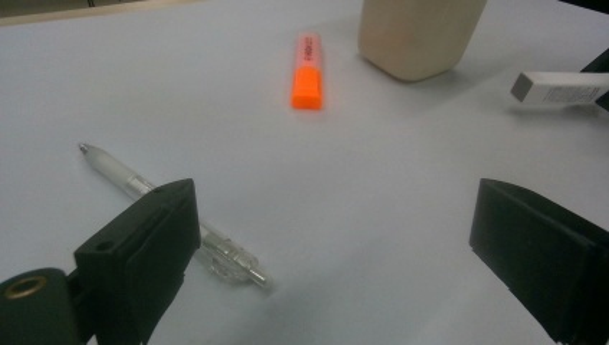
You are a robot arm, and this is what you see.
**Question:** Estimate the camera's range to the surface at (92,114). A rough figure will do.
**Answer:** Its depth is about 0.22 metres.

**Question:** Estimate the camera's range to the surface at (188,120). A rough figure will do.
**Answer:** Its depth is about 0.23 metres.

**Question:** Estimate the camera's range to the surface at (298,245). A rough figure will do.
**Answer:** Its depth is about 0.16 metres.

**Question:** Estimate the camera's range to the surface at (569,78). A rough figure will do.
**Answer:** Its depth is about 0.23 metres.

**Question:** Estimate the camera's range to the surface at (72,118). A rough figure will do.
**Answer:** Its depth is about 0.22 metres.

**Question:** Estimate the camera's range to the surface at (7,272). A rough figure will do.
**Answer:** Its depth is about 0.14 metres.

